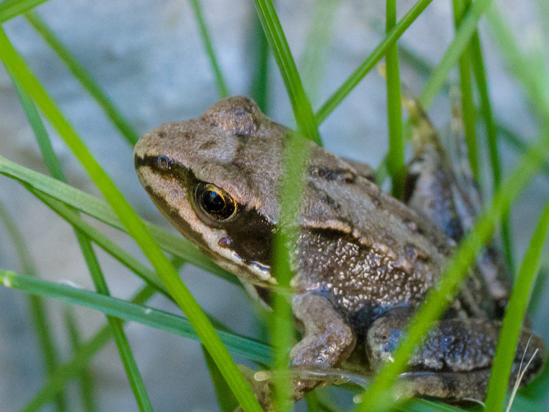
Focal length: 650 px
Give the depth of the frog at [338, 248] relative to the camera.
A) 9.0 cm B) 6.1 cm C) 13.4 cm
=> B
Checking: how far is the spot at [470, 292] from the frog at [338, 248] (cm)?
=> 1.4 cm
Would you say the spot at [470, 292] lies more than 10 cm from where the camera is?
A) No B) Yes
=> A
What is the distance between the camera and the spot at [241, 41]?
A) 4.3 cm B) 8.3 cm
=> B
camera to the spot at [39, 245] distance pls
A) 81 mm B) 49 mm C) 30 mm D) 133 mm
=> A
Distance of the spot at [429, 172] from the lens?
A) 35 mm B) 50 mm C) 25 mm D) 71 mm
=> D
